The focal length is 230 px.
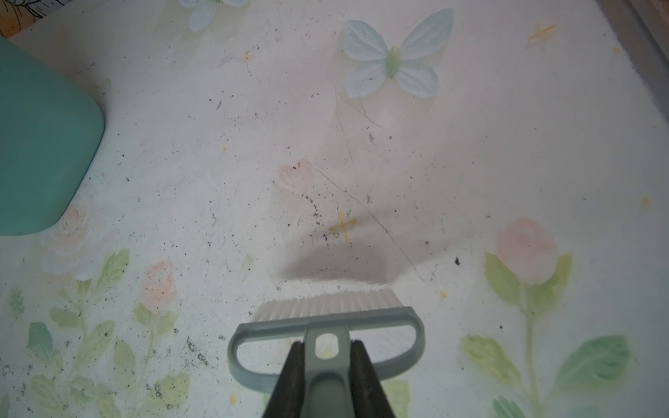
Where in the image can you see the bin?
(39, 145)

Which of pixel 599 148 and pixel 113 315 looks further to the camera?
pixel 113 315

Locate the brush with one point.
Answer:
(326,320)

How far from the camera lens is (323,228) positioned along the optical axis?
0.213 m

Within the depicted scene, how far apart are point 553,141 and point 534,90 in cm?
4.4

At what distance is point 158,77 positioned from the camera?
0.286m

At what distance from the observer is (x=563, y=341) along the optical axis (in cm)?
16.5

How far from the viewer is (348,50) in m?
0.236

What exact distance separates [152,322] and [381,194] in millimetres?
253

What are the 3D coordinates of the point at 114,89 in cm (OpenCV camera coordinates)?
(-27.2, -15.8, 29.8)

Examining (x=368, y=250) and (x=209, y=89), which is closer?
(x=368, y=250)

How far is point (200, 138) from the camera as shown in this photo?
25.8 cm

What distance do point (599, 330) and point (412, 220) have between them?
0.142 m

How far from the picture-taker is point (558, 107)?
0.618 feet

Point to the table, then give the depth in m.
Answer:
(470,162), 0.196 m

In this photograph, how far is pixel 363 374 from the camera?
0.229 ft

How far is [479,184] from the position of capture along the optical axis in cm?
19.2

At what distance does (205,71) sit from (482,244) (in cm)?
33.1

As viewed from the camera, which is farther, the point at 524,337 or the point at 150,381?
the point at 150,381

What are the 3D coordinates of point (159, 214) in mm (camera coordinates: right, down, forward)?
(-183, -7, 254)
